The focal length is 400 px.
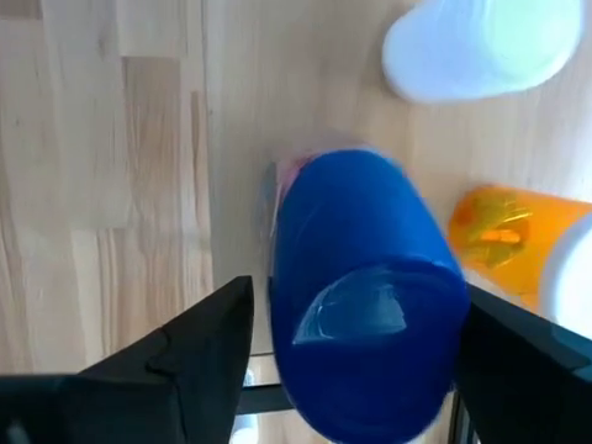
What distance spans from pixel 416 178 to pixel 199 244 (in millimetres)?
195

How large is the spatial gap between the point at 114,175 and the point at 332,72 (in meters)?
0.200

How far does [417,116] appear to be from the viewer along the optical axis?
0.158 metres

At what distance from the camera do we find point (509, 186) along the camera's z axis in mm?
164

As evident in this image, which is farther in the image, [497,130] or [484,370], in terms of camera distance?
[497,130]

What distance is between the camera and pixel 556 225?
118 millimetres

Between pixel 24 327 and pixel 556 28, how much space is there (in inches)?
14.30

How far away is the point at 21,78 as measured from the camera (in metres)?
0.263

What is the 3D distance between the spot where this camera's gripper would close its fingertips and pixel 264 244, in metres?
0.061

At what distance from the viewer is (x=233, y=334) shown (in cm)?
8.4

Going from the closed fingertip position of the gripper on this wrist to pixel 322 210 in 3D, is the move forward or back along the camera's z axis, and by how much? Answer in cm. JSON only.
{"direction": "back", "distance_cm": 1.8}

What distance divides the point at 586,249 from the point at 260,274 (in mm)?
112

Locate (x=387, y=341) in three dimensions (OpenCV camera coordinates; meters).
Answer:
(0.019, 0.024, 0.080)

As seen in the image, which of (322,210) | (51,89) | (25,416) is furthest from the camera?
(51,89)

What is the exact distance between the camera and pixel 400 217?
0.271 ft

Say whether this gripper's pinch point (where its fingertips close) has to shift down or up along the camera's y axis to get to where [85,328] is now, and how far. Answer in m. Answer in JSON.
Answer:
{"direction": "down", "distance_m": 0.064}

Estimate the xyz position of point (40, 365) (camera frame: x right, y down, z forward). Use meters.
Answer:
(-0.198, 0.111, 0.315)

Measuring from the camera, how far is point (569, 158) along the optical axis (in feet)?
0.572

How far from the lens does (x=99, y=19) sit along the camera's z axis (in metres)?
0.262

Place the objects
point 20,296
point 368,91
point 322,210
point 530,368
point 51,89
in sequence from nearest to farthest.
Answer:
1. point 530,368
2. point 322,210
3. point 368,91
4. point 51,89
5. point 20,296

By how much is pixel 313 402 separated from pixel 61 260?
0.277 meters

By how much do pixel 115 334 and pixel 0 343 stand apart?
0.264ft

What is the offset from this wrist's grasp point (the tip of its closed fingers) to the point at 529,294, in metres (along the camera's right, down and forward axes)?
(0.058, 0.004, 0.013)

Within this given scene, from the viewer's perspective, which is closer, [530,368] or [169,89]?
[530,368]

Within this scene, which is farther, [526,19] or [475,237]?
[475,237]

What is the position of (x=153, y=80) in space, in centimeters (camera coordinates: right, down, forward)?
(-9.7, -9.7, 27.6)

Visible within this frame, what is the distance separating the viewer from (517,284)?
5.16 inches
